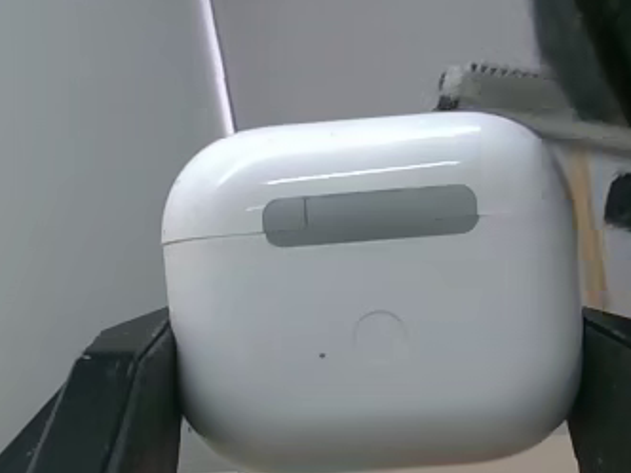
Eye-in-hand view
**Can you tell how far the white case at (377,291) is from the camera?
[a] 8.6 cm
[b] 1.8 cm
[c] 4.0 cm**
a

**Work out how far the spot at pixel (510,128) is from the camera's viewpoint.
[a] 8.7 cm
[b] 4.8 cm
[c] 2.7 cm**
a

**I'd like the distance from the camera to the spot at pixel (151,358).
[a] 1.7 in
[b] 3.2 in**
b

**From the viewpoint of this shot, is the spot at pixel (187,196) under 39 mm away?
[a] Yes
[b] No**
b

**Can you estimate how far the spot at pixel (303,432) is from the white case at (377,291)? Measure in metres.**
0.018 m

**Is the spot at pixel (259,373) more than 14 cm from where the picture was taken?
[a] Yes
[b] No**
b

